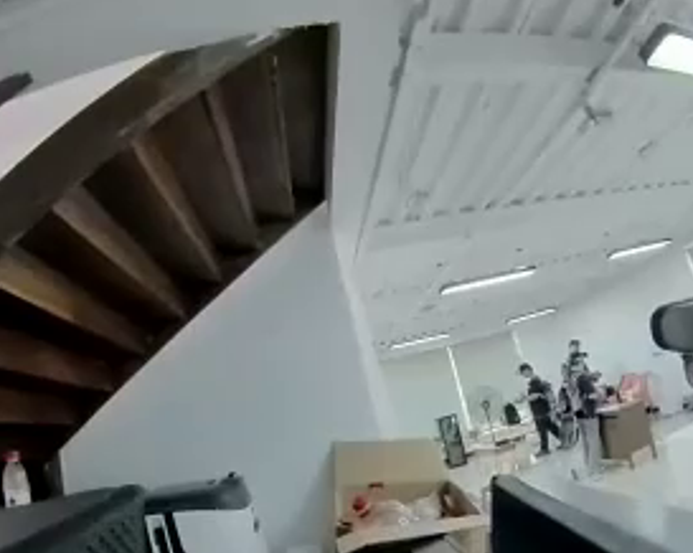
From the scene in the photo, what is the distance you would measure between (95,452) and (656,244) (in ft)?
22.067

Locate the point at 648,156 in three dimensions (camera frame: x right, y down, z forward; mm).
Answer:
(2629, -1074, 2805)

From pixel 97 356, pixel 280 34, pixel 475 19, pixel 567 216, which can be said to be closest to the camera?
pixel 280 34

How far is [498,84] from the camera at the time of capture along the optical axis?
1829 mm

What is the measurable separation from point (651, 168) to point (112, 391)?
179.78 inches

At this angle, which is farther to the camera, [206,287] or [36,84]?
[206,287]

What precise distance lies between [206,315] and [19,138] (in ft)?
4.272

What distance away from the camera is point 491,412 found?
547.4cm

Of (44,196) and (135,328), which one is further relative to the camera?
(135,328)

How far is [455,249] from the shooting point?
12.020 ft

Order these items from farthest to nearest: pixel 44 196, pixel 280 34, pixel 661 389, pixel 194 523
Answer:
pixel 661 389 → pixel 194 523 → pixel 280 34 → pixel 44 196

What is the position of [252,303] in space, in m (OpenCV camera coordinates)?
(-0.517, 0.145, 2.064)

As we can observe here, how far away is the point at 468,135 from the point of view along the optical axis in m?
2.200

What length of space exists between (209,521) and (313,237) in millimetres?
1573

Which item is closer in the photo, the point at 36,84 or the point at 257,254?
the point at 36,84

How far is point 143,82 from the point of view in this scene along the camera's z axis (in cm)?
95.3

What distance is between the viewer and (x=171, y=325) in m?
1.921

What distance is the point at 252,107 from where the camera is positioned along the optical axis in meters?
1.333

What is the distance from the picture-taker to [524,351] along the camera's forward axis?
19.137 feet

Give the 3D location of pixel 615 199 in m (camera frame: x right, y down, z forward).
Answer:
(2.704, -0.800, 3.406)

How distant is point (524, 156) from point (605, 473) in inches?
153.23

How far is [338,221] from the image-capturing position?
2280mm

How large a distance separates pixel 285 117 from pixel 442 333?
4564mm
